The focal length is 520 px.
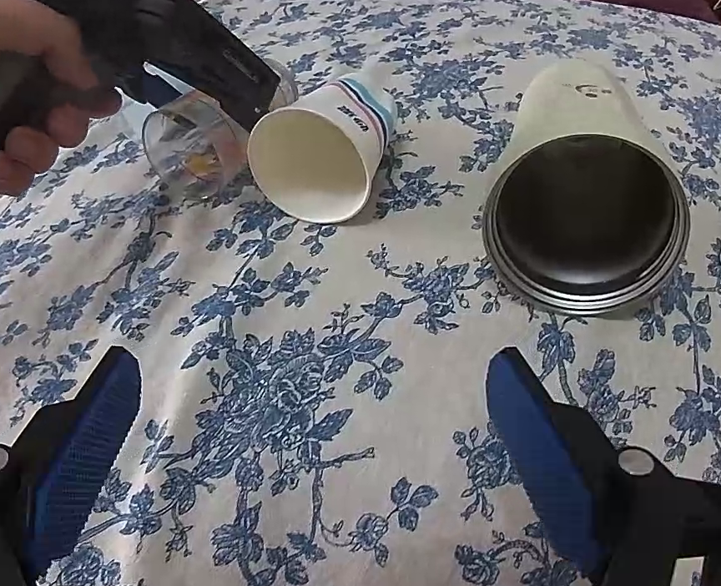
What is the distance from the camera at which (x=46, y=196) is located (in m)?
0.34

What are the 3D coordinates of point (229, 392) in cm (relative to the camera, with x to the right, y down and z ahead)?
(-5.7, 4.5, 21.9)

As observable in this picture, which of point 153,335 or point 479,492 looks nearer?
point 479,492

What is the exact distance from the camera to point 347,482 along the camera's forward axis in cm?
18.8

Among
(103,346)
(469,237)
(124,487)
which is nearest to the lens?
(124,487)

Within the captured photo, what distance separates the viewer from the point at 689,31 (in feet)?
1.51

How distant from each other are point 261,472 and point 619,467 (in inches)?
5.73

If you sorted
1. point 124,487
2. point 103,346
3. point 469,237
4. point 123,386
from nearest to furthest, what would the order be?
1. point 123,386
2. point 124,487
3. point 103,346
4. point 469,237

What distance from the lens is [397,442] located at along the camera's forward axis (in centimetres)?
19.8

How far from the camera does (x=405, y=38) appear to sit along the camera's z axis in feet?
1.55

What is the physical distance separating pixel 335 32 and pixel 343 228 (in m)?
0.32

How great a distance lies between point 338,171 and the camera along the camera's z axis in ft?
0.90

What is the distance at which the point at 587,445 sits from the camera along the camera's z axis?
8.8 centimetres

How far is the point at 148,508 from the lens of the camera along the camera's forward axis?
0.18 meters

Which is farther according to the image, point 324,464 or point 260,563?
point 324,464

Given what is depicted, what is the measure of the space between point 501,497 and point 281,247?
6.84 inches

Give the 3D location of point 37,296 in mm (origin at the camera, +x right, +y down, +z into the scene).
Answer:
(-194, 8, 268)

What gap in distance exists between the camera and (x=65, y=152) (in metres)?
0.38

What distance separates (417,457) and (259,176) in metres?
0.18

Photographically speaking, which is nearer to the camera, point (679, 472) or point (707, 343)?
point (679, 472)

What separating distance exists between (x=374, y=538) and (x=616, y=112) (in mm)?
197

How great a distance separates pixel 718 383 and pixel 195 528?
0.755 ft

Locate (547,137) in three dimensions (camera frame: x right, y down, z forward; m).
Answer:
(0.072, -0.057, 0.181)
